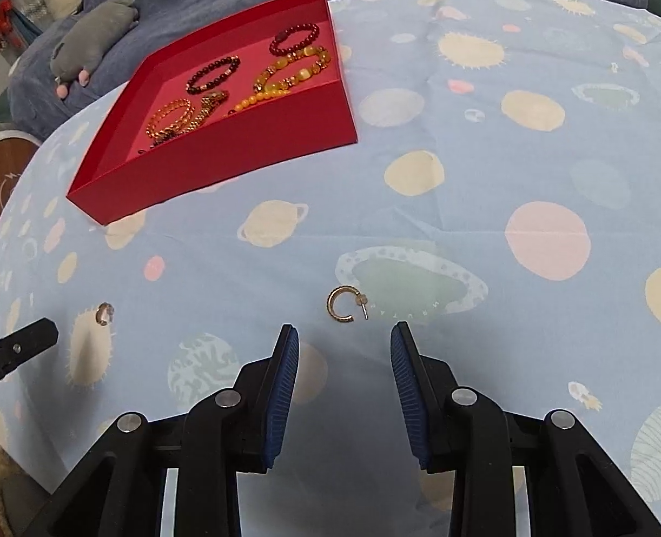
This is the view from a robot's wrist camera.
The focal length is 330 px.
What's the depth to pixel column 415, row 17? Approximately 27.6cm
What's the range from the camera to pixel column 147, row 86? Approximately 32.2cm
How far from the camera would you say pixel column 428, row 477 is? Approximately 11.6cm
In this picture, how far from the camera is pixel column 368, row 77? Approximately 23.8cm
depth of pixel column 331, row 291 Approximately 16.5cm
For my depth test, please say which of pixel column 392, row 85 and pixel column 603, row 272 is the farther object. Pixel column 392, row 85
